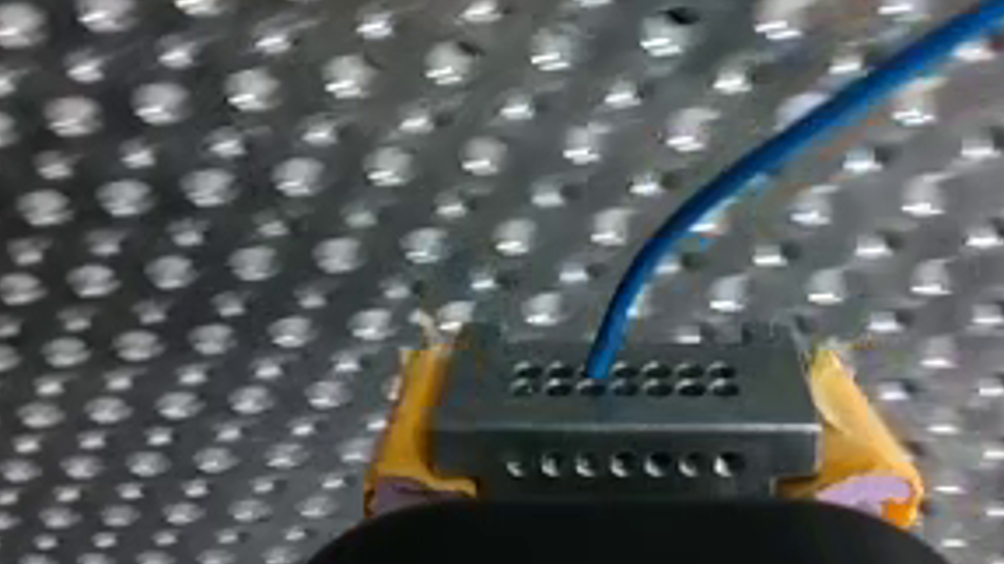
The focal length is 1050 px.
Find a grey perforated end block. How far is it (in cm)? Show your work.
Position in the image: (697, 425)
Edges: (435, 411), (813, 411)
Size in the image = 813 - 435 = 378 px
Physical size: about 4.0 cm
Distance from the camera = focal length * physical size / size in the image = 1050 * 4.0 / 378 = 11.1 cm
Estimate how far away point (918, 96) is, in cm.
18.2
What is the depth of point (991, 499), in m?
0.243
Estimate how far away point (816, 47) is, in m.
0.179
